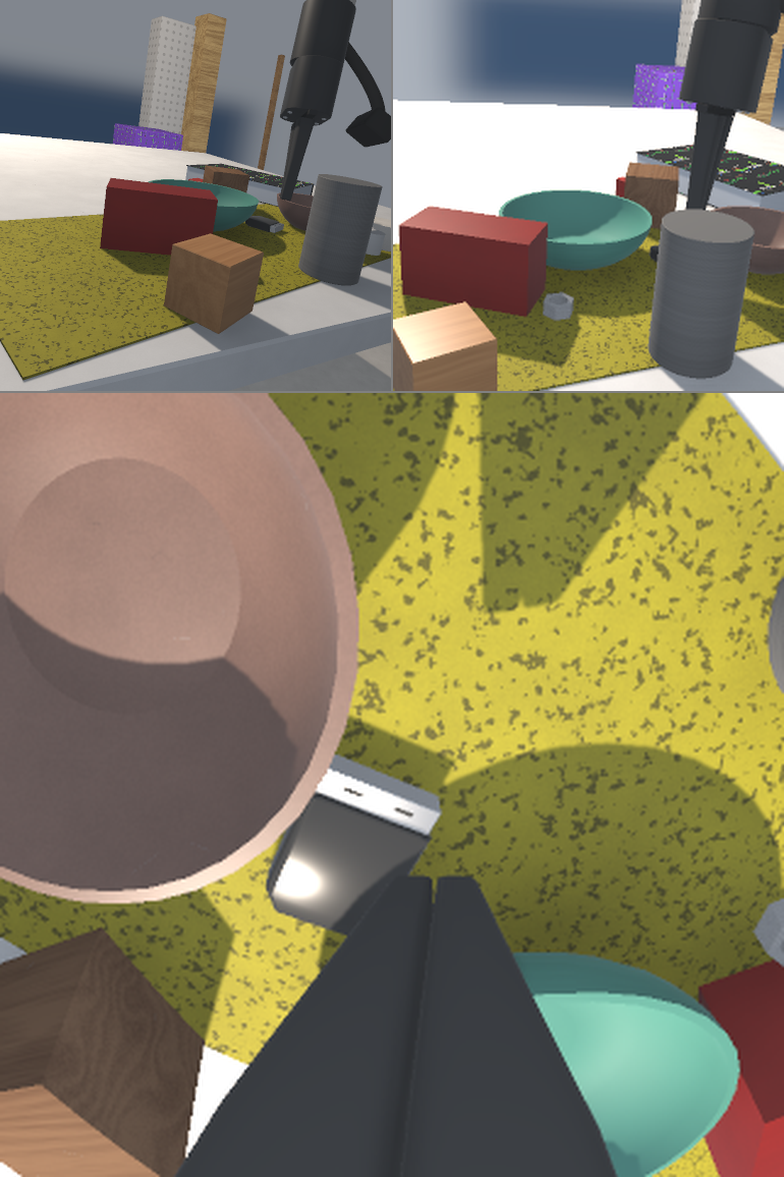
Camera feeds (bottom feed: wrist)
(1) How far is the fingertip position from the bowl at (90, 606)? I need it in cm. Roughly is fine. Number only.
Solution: 9
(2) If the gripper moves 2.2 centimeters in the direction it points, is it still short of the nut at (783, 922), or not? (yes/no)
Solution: yes
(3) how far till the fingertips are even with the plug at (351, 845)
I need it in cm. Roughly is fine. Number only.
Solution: 3
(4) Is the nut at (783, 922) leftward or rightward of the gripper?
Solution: right
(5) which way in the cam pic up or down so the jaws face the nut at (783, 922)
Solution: down
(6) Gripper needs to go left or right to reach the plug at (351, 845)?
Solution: left
